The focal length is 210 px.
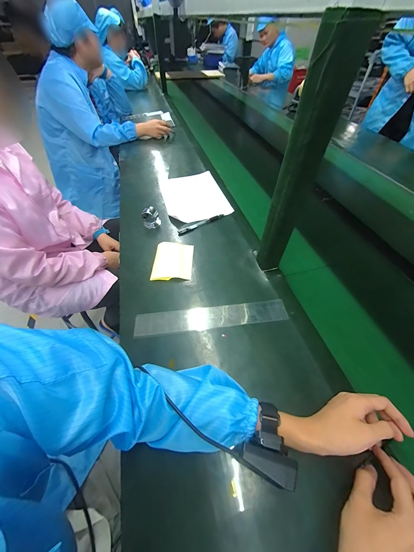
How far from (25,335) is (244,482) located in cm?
38.5

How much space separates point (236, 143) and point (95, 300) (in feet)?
5.889

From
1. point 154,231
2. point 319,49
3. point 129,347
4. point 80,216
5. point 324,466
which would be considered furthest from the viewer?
point 80,216

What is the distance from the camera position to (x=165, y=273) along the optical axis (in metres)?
0.530

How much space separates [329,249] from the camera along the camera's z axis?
70.3 cm

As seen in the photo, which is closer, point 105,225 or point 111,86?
point 105,225

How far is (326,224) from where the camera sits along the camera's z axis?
0.704 metres

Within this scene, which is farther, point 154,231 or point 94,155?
point 94,155

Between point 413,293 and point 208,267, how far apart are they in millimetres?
528

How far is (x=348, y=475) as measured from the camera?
0.286m

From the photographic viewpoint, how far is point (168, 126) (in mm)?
1126

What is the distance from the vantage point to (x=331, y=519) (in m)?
0.265

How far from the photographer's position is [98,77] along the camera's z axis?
1261 millimetres

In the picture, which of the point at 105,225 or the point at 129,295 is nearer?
the point at 129,295

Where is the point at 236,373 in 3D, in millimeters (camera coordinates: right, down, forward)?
(54, 175, 387)

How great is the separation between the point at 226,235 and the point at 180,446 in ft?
1.594

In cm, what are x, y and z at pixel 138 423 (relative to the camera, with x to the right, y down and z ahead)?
(-9.1, 19.7, 28.6)

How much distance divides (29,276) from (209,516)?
682 mm

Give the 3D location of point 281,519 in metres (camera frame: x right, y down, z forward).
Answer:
(0.102, 0.335, 0.295)

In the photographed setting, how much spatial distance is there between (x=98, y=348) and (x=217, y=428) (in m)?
0.187

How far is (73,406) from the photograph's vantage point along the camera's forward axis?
0.219m

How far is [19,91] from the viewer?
68.5cm

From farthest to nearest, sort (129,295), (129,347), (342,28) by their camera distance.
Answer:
(129,295), (129,347), (342,28)
